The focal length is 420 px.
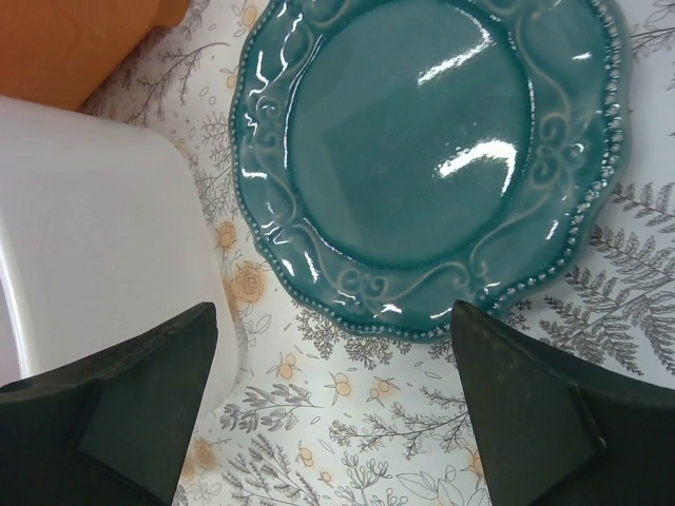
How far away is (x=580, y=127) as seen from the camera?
15.5 cm

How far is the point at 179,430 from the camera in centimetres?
11.3

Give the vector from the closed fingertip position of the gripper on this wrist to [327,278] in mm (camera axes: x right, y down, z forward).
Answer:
(-4, -7, 86)

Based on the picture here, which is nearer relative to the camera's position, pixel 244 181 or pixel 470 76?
pixel 470 76

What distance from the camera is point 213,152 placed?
0.299m

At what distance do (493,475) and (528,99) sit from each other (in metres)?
0.146

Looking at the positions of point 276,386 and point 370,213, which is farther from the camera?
point 276,386

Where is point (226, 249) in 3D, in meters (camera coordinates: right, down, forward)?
(-0.082, -0.006, 0.306)

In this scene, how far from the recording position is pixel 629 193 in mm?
167

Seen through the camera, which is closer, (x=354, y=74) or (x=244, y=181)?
(x=354, y=74)

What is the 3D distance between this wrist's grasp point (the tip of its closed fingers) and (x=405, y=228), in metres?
0.083

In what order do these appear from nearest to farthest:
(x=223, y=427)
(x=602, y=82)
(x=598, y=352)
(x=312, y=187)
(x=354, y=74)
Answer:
(x=602, y=82)
(x=598, y=352)
(x=354, y=74)
(x=312, y=187)
(x=223, y=427)

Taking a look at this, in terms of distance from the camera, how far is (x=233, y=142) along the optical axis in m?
0.251

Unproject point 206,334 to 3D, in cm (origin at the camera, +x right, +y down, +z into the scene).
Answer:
(-4.3, 2.5, 13.4)

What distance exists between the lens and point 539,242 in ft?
0.554

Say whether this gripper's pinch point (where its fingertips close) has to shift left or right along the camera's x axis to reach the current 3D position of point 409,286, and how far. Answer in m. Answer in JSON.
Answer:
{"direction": "right", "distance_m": 0.038}

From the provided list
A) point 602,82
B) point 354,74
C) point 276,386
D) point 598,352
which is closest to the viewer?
point 602,82

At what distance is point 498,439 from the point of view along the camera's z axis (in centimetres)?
10.5

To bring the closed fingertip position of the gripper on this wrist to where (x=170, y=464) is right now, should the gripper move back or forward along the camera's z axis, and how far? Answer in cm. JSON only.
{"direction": "back", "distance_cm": 4.2}

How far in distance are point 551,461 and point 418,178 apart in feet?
0.497

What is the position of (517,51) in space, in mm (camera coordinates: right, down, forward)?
(76, -87, 173)

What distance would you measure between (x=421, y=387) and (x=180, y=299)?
0.157 meters

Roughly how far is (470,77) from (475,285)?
94mm

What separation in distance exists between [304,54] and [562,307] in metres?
0.187

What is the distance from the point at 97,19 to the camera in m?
0.260

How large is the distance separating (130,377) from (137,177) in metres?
0.208

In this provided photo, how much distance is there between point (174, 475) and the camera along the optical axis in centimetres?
11.0
